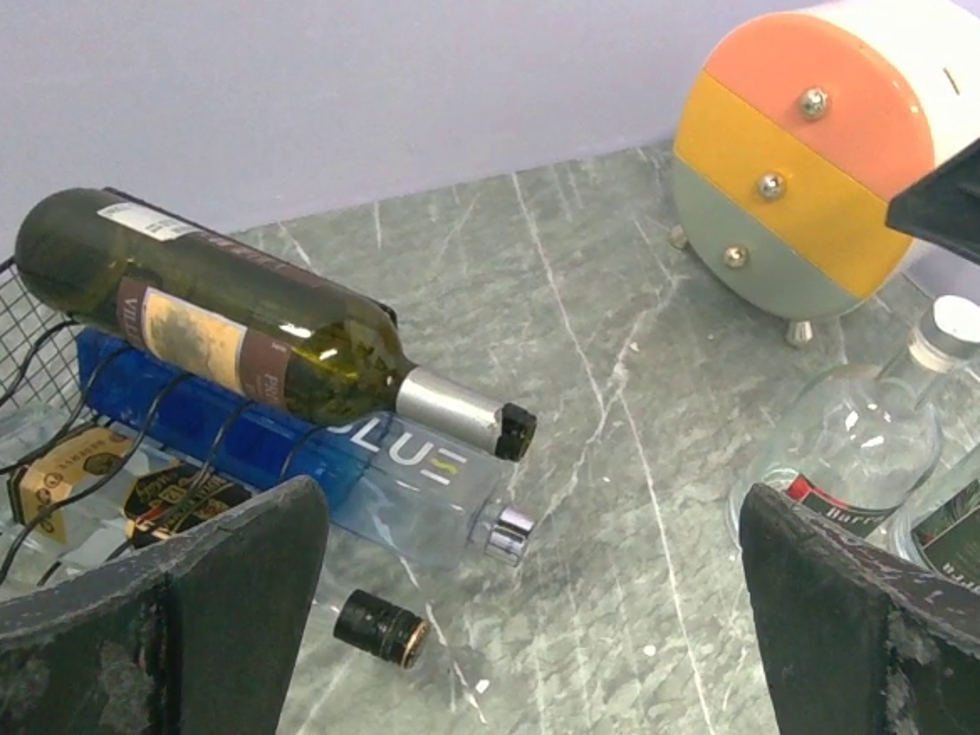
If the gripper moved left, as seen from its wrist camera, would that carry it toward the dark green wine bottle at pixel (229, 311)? Yes
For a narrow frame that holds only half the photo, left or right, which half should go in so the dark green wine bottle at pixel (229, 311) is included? Left
